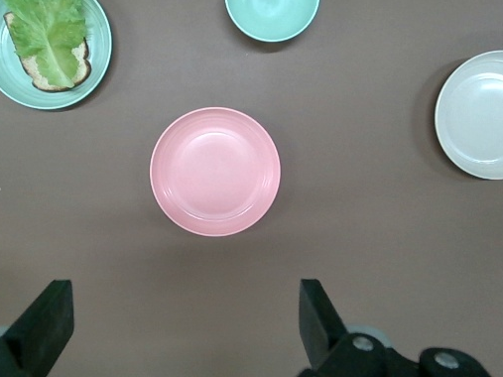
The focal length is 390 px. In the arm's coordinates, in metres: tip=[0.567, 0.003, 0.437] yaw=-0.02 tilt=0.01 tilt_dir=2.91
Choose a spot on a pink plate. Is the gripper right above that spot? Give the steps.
Pink plate: at (215, 168)
Spot straight below the gripper: (207, 159)
Offset right in the image ≈ 0.012 m
Offset up in the image ≈ -0.014 m
Image right, in the arm's axes = (cos(yaw), sin(yaw)) = (cos(-0.02), sin(-0.02)) = (1.000, -0.020)
Image up, in the arm's axes = (-sin(yaw), cos(yaw)) = (0.020, 1.000)
Move = offset right × image right + offset up × image up = 0.012 × (1.000, -0.020) + (-0.014) × (0.020, 1.000) = (0.012, -0.014) m
Goal = tip + move = (0.567, 0.003) + (0.012, -0.014) = (0.579, -0.011) m
Distance to move = √(0.012² + (-0.014)²) = 0.018 m
Lined up (within 0.02 m)? 0.018 < 0.02, so yes
